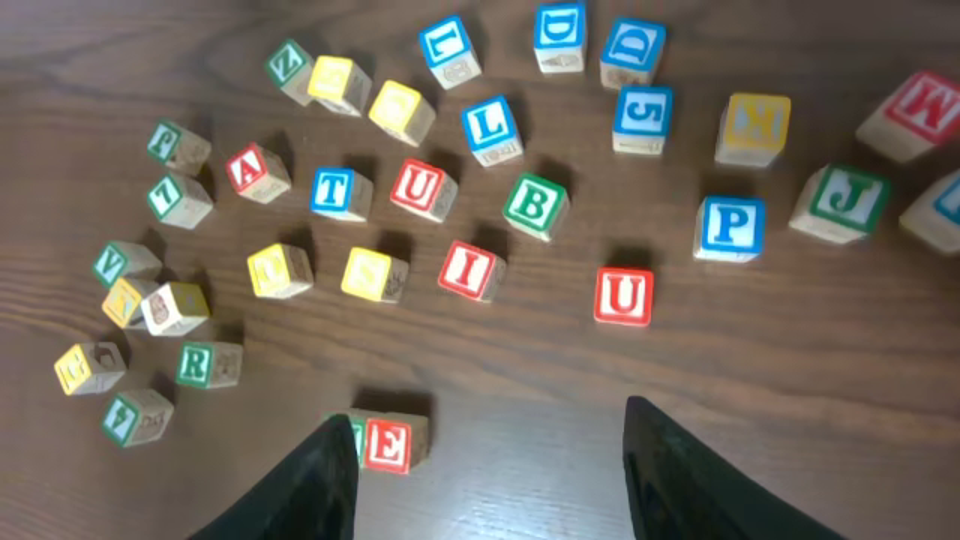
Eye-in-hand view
Prompt: If the image were flipped top-to-bottom, would the block seen at <915, 120> lie to the right or left of the yellow cube seen at <375, 276>?
Response: right

Prompt: Judging by the camera image, is 'the gripper is not to the left of the red-edged cube seen at <624, 284>' true or false?
Response: false

Prompt: If the block seen at <915, 120> were spun around to face directly away from the red-edged cube seen at <624, 284>, which side of the picture would it be facing, right or left?
Response: right

